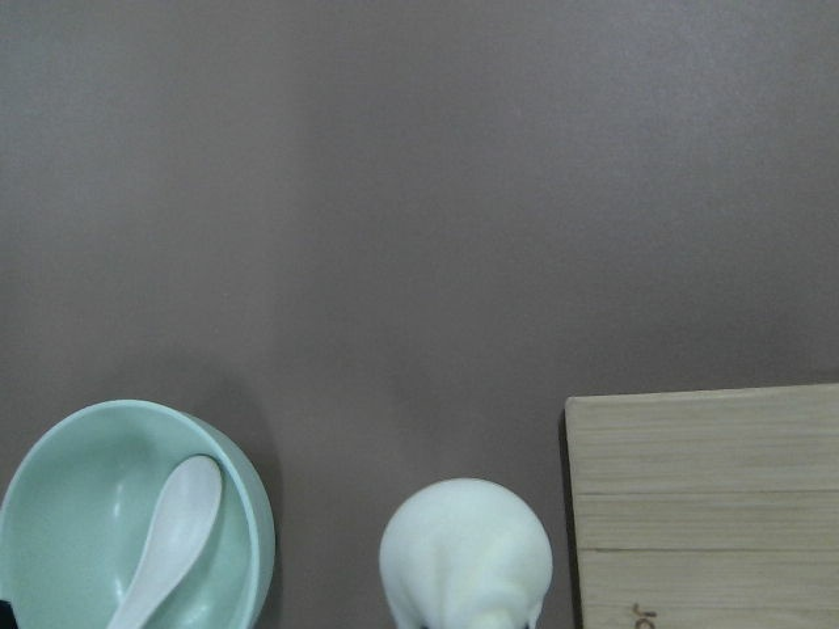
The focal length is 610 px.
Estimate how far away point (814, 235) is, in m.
0.27
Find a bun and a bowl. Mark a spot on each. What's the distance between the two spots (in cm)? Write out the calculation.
Bun: pixel (466, 549), depth ≈ 14.2 cm
Bowl: pixel (71, 459), depth ≈ 29.6 cm
Gap across the image ≈ 18.2 cm
Depth gap = 29.6 - 14.2 = 15.4 cm
Total distance = √(gap across the image² + depth gap²) = √(18.2² + 15.4²) = 23.8 cm
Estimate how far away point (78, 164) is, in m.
0.37
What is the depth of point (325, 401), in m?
0.31
